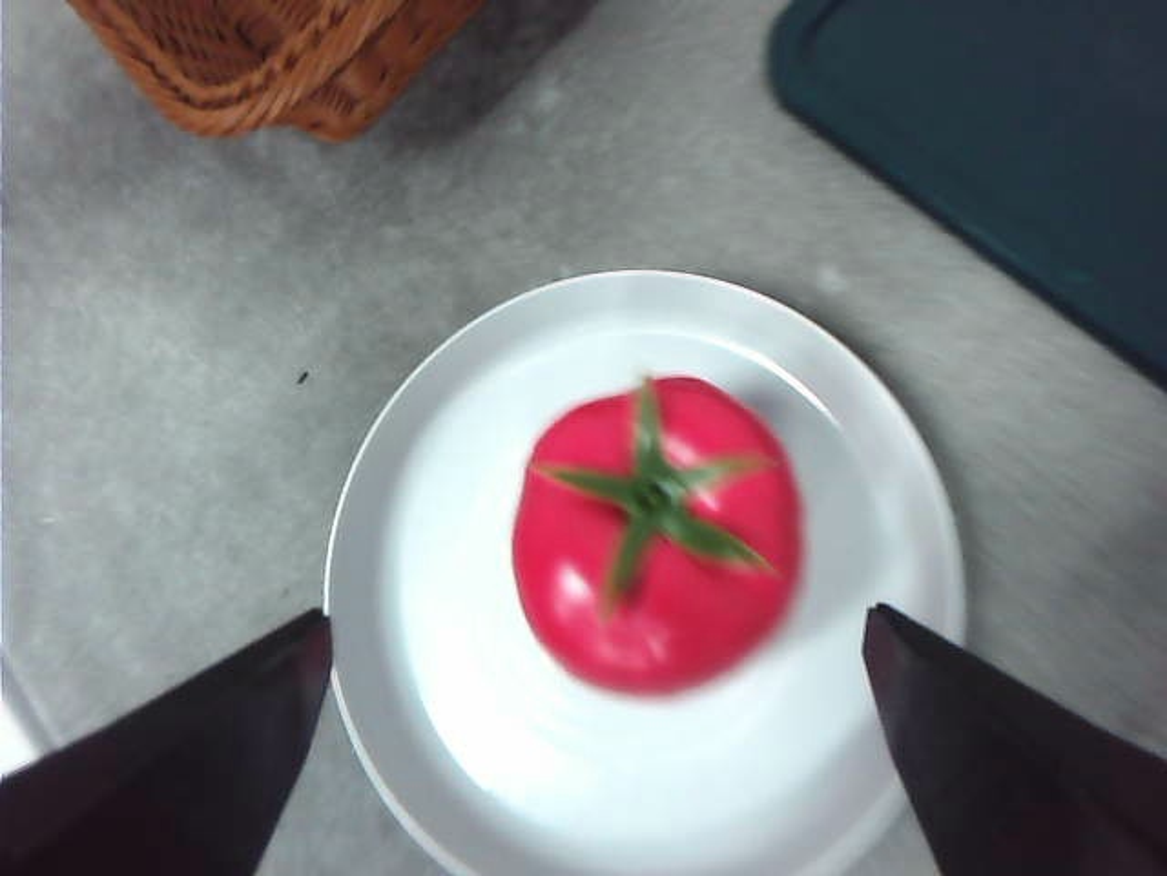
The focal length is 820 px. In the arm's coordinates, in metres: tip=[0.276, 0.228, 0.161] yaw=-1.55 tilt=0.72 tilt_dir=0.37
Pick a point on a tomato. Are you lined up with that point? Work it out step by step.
Tomato: pixel (657, 533)
Spot straight below the gripper: (693, 656)
Error right in the picture ≈ -0.005 m
Error up in the picture ≈ 0.027 m
Picture right, in the arm's axes = (cos(yaw), sin(yaw)) = (cos(-1.55), sin(-1.55)) = (0.021, -1.000)
Picture up, in the arm's axes = (-sin(yaw), cos(yaw)) = (1.000, 0.021)
Move = error right · picture right + error up · picture up = -0.005 · (0.021, -1.000) + 0.027 · (1.000, 0.021) = (0.027, 0.006) m
Goal = tip + move = (0.276, 0.228) + (0.027, 0.006) = (0.303, 0.234) m
Length of the move = √(0.027² + 0.006²) = 0.028 m
Lined up (within 0.02 m)? 0.028 ≥ 0.02, so no
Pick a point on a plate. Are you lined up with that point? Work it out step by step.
Plate: pixel (440, 550)
Spot straight below the gripper: (693, 656)
Error right in the picture ≈ -0.089 m
Error up in the picture ≈ 0.035 m
Picture right, in the arm's axes = (cos(yaw), sin(yaw)) = (cos(-1.55), sin(-1.55)) = (0.021, -1.000)
Picture up, in the arm's axes = (-sin(yaw), cos(yaw)) = (1.000, 0.021)
Move = error right · picture right + error up · picture up = -0.089 · (0.021, -1.000) + 0.035 · (1.000, 0.021) = (0.033, 0.090) m
Goal = tip + move = (0.276, 0.228) + (0.033, 0.090) = (0.309, 0.318) m
Length of the move = √(0.033² + 0.090²) = 0.096 m
Lined up (within 0.02 m)? 0.096 ≥ 0.02, so no
